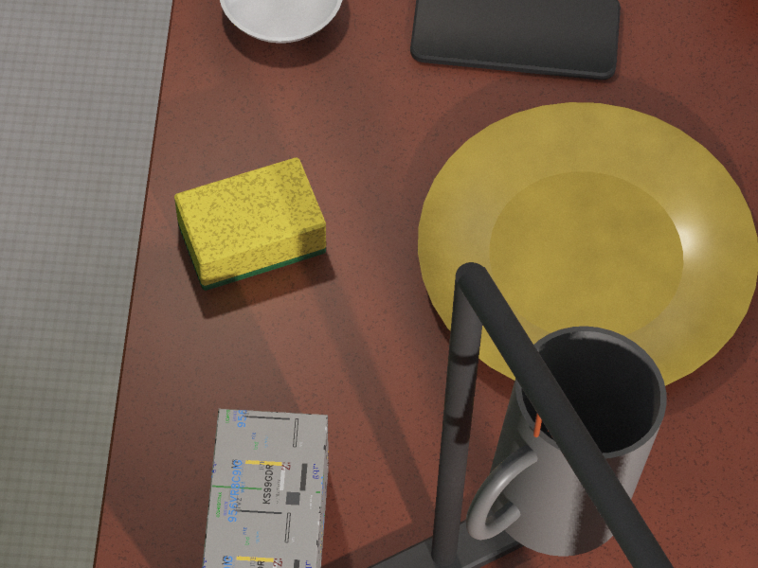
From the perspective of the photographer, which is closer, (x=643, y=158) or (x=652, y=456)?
(x=652, y=456)

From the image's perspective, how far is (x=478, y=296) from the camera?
42.37 inches

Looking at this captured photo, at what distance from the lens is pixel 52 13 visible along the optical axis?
8.866 ft

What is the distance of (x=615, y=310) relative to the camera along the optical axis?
149.6 cm

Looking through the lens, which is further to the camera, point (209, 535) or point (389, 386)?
point (389, 386)

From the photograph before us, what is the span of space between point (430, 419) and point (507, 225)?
0.505 ft

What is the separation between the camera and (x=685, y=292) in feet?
4.926

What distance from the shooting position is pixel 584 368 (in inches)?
45.88

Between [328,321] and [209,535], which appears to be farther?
[328,321]

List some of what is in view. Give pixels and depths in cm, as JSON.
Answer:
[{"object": "mug", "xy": [537, 465], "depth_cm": 112.0}]

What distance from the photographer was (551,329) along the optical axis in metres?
1.489

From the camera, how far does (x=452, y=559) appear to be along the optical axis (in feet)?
4.574

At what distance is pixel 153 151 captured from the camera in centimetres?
155.7

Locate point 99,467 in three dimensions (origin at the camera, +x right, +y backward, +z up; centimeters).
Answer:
(-30.0, -241.6, -19.7)

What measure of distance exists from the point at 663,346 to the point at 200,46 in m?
0.398

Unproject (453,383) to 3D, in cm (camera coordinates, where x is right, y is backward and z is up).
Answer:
(3.9, -117.7, -5.2)

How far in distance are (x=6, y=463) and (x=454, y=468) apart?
1235 millimetres

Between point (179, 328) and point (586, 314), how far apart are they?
0.270 meters
